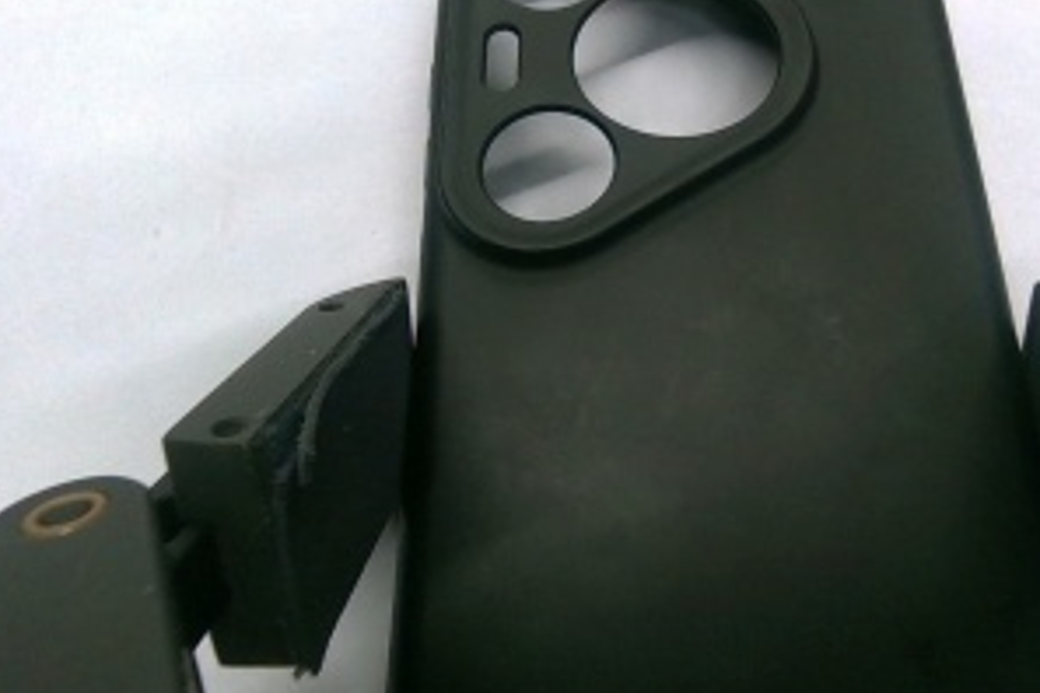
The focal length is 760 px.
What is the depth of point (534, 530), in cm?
7.9
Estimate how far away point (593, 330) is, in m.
0.086
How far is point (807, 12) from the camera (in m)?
0.101
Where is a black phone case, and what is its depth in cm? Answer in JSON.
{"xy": [733, 547], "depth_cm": 7.8}
